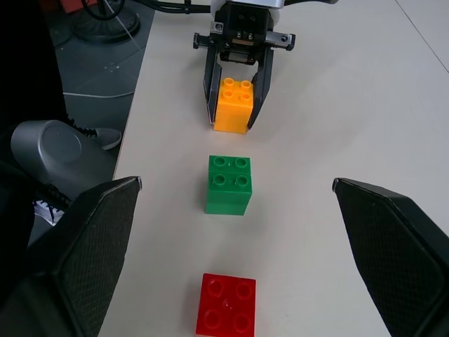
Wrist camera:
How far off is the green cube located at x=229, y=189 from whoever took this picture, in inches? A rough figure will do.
approx. 7 in

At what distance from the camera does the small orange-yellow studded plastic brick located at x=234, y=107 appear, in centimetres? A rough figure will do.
approx. 23 cm

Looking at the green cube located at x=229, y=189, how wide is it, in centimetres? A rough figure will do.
approx. 3 cm

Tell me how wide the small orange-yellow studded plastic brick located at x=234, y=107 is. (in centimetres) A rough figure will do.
approx. 3 cm

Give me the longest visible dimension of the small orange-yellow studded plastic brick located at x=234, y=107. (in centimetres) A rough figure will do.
approx. 4 cm

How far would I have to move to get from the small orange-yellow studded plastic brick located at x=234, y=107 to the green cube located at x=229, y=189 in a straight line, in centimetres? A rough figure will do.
approx. 8 cm

